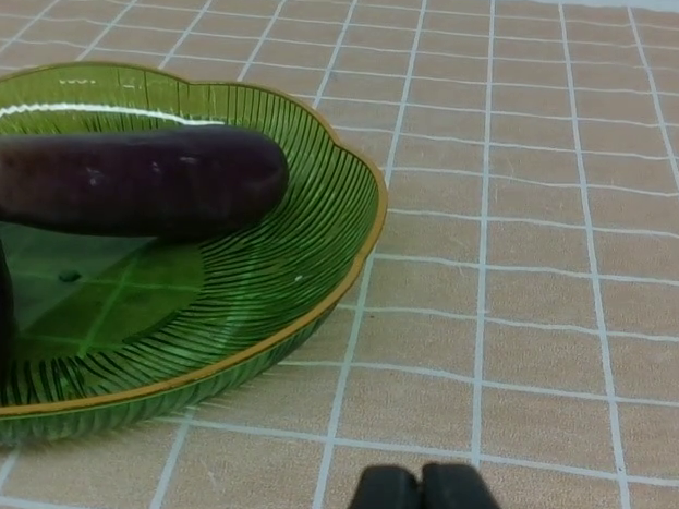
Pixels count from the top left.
Operator: camera to pixel <304, 492> distance pls
Robot: 309 mm
Operator: In this picture, how far from the camera is pixel <274, 104>?
Robot: 462 mm
Operator: what is distance between pixel <98, 10> and pixel <599, 463>
Robot: 487 mm
Operator: Figure out whether pixel <98, 10> or pixel <50, 352> is nearer the camera.
Robot: pixel <50, 352>
Operator: Say the depth of pixel <412, 99>.
Robot: 566 mm
Operator: How far away from the viewer does pixel <452, 371> sit?
Robot: 359 mm
Operator: Give the depth of pixel <599, 463> relative to the camera.
Robot: 321 mm
